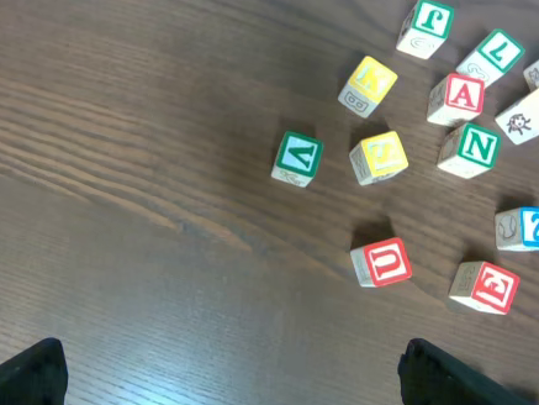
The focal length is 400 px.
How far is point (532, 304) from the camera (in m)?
0.317
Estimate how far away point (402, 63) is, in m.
0.347
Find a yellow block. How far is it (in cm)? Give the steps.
Pixel: (373, 79)
Edge pixels: (357, 68), (388, 90)
Size in the image = √((388 − 357)² + (90 − 68)²) = 38 px
Physical size ≈ 3.0 cm
Distance = focal length × physical size ÷ size in the image = 400 × 3.0 ÷ 38 = 31.6 cm
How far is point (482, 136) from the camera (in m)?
0.306
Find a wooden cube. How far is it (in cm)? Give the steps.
Pixel: (428, 21)
Edge pixels: (405, 22), (447, 36)
Size in the image = √((447 − 405)² + (36 − 22)²) = 44 px
Physical size ≈ 3.5 cm
Distance = focal length × physical size ÷ size in the image = 400 × 3.5 ÷ 44 = 31.8 cm
